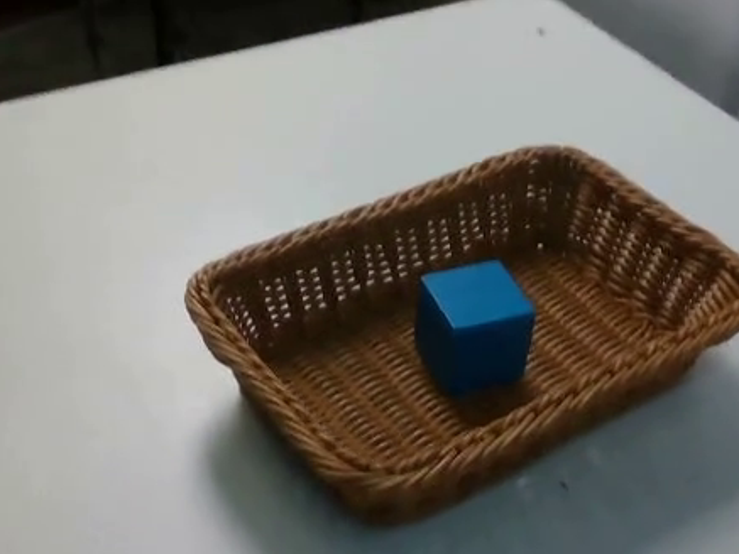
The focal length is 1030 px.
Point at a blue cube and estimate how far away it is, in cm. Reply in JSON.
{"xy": [474, 325], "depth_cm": 55.9}
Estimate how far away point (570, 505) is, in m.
0.559
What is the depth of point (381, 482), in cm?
46.8
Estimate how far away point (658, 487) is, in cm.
57.2
